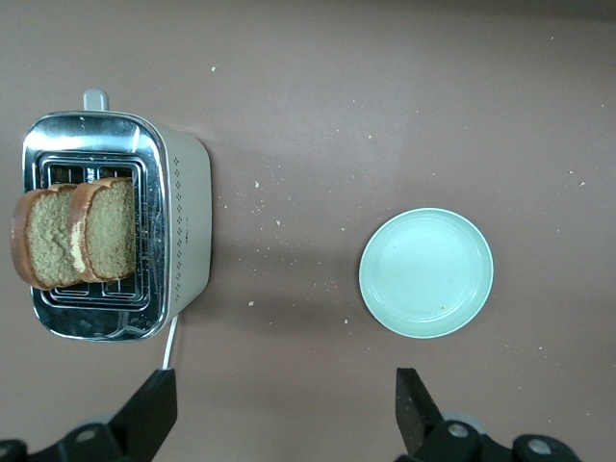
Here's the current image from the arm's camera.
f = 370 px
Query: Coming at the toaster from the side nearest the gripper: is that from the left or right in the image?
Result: right
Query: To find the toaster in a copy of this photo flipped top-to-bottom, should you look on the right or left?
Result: left
